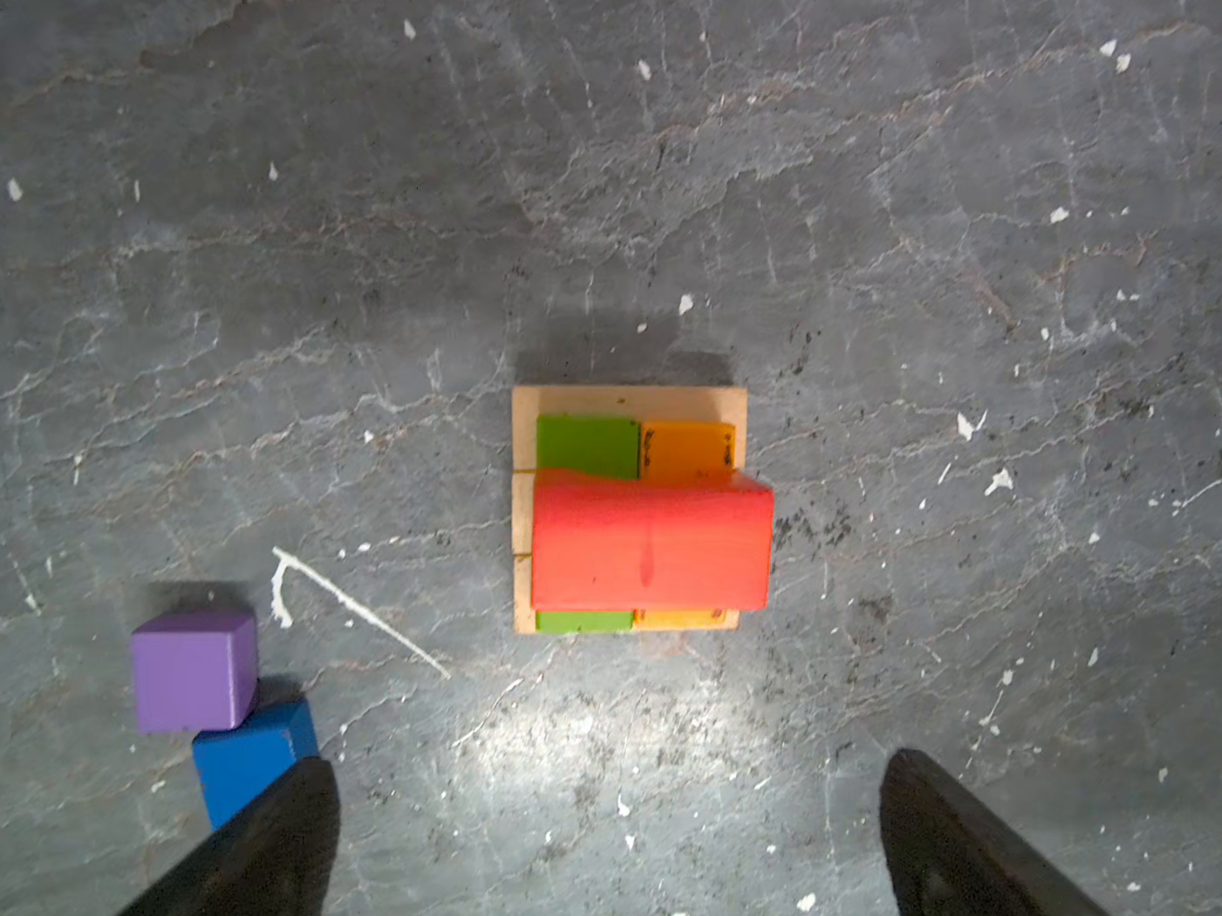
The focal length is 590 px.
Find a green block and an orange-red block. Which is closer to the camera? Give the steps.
Green block: at (592, 446), depth ≈ 17.0 cm
Orange-red block: at (633, 543), depth ≈ 14.1 cm
Depths: 14.1 < 17.0
Closer: orange-red block
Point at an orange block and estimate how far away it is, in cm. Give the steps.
Position in the image: (686, 449)
Endpoints: (641, 451), (734, 453)
Size in pixels = √((734 - 641)² + (453 - 451)²) = 93 px
Real size ≈ 2.8 cm
Distance = focal length × real size / size in pixels = 590 × 2.8 / 93 = 17.8 cm
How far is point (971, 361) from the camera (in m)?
0.210
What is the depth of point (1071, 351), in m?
0.214
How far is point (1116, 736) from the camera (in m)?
0.236
